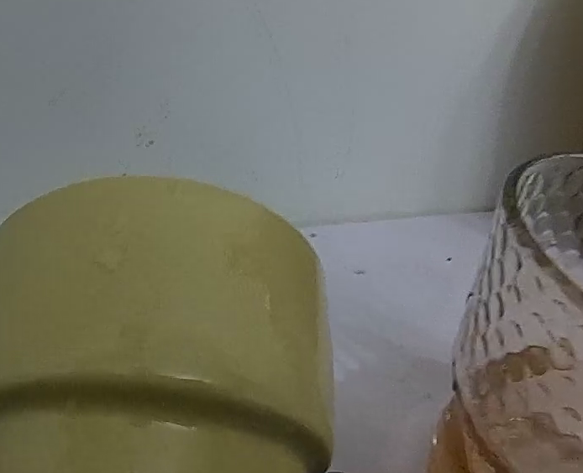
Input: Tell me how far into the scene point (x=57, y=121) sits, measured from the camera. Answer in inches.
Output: 9.8 in
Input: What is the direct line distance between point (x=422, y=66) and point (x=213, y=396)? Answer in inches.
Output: 8.5 in
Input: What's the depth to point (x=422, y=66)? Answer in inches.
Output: 11.0 in
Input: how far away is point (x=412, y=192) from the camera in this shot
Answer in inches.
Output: 12.4 in
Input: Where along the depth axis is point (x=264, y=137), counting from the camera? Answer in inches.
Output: 11.0 in
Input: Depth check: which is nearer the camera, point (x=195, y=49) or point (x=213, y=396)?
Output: point (x=213, y=396)
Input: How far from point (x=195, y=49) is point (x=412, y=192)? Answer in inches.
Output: 5.0 in
